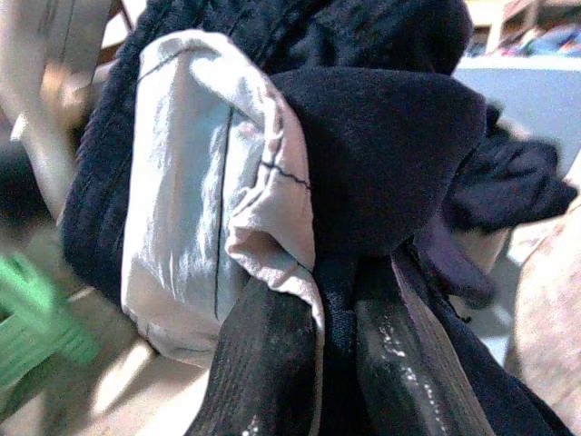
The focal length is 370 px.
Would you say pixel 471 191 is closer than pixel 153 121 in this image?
No

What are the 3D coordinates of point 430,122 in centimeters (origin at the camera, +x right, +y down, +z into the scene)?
(2.7, -1.8, 7.1)

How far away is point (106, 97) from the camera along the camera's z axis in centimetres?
9.5

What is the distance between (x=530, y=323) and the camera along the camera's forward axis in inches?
34.43

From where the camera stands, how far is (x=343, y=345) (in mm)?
65

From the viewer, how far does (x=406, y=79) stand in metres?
0.069

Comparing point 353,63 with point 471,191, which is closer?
point 353,63

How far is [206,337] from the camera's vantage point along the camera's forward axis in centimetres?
10.2

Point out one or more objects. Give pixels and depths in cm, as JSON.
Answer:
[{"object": "soft navy-and-white cloth garment", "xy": [273, 182], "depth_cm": 6.2}]

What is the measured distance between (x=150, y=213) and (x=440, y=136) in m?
0.064

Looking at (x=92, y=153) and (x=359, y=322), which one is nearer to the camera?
(x=359, y=322)

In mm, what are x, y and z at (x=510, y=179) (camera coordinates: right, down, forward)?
(232, -36, 384)

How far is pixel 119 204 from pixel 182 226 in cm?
2.6

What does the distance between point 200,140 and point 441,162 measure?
5.0 centimetres

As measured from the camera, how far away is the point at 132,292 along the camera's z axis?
9.0 cm

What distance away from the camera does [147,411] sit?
0.905m

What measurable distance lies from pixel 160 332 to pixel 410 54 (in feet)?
0.327

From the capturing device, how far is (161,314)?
9.4cm
